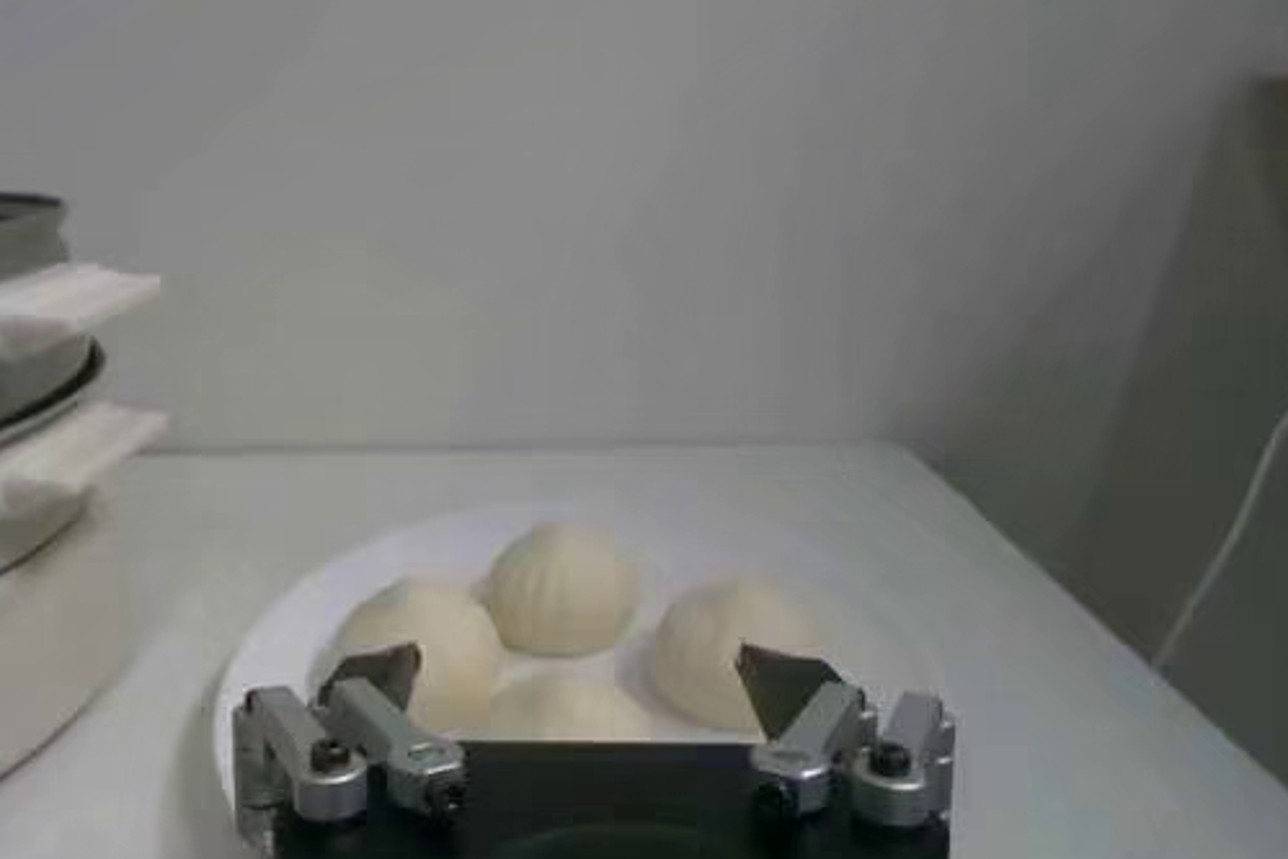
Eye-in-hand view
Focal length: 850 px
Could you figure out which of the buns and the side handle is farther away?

buns

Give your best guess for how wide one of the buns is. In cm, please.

7.5

